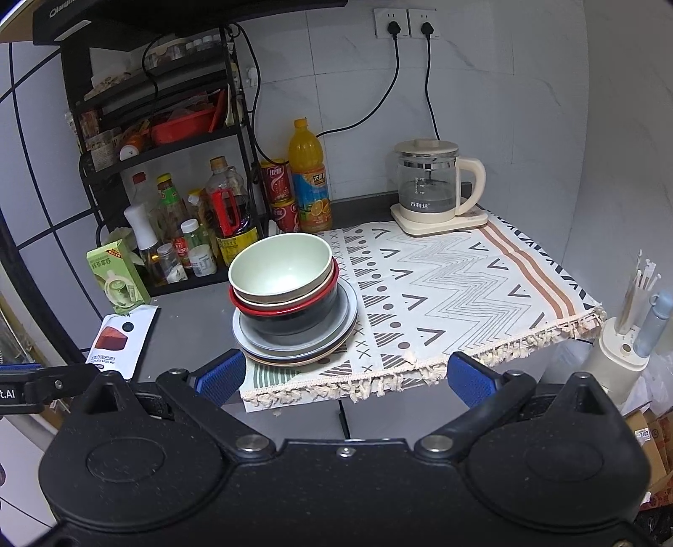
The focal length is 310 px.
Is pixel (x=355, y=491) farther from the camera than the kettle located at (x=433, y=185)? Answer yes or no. No
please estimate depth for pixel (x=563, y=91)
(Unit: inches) 28.9in
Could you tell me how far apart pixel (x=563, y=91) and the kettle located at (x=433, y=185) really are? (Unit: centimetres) 69.8cm
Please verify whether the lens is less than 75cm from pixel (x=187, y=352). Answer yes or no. Yes
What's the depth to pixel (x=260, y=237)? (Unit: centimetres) 62.6cm
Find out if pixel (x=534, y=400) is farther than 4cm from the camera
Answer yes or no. Yes
